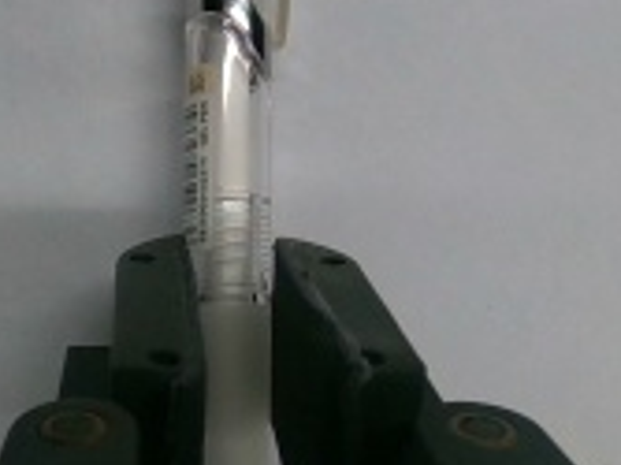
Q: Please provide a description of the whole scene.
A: A pen with a clear upper barrel and a whitish lower section lies between two dark gripper jaws. Small dark printing runs along the clear section, and part of a shiny metallic fitting is visible at the top edge. The background is a plain, pale grey surface.
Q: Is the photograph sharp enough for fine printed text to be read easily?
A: No, the image is soft and blurry, so small printed text is difficult to read.
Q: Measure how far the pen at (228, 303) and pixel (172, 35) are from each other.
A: 1.7 inches.
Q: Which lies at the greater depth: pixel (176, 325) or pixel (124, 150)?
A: Pixel (124, 150).
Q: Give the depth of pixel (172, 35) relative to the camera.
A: 4.6 inches.
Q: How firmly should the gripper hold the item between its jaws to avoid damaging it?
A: Gently but securely, without crushing it.
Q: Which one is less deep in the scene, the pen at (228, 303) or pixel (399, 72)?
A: The pen at (228, 303).
